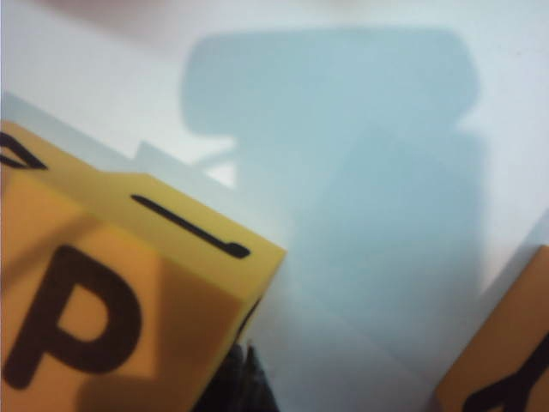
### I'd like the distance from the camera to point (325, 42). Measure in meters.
0.11 m from the camera.

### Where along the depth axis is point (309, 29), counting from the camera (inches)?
Approximately 4 in.

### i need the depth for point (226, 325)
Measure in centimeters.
It's about 7 cm away.

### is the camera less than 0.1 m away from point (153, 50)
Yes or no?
no

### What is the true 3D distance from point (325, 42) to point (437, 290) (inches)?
About 3 in apart.

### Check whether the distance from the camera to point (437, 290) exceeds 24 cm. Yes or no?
no

